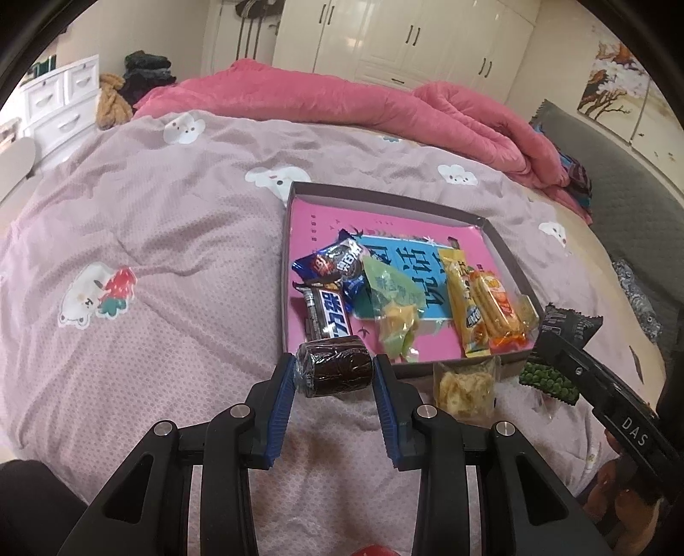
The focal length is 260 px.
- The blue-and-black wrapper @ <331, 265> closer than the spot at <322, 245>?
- Yes.
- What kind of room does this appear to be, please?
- A bedroom
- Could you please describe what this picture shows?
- A gripper holds a dark brown item in clear wrapping near a shallow box of packaged snacks on a bed, while another gripper on the right holds a dark green and black packet.
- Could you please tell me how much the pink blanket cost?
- I can't tell its price from the photo.
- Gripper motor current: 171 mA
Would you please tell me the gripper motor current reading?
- 171 mA
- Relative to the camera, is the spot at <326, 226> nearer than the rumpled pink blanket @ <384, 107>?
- Yes.
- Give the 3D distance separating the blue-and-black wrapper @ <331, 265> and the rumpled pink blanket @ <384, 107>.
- 62.7 centimetres.
